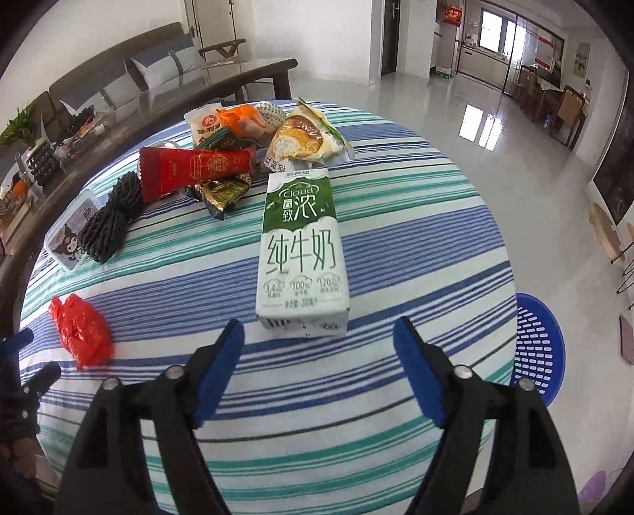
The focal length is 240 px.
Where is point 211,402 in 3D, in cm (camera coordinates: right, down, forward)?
(-3.5, 4.7, 6.8)

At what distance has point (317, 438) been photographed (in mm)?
105

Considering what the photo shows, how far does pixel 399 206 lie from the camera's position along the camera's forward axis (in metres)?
0.203

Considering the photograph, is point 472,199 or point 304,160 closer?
point 304,160

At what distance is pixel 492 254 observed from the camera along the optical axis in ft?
0.557

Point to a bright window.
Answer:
[495,33]

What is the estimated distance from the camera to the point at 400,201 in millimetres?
208

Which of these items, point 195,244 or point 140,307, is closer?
point 140,307

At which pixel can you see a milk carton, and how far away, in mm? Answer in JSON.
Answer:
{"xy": [300, 253], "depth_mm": 128}

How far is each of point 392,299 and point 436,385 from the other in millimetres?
88

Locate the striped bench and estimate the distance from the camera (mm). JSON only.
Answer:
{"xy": [396, 190], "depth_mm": 217}

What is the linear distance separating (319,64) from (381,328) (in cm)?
271.6

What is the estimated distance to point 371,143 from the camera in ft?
0.896

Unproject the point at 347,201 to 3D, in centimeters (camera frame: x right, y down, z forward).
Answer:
(2.8, -5.4, 20.8)

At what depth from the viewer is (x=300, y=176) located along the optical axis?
0.535ft

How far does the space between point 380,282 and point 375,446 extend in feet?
0.341

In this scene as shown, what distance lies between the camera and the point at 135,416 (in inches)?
2.14

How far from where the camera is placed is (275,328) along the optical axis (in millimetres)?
123

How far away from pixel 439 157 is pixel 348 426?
11.73 inches
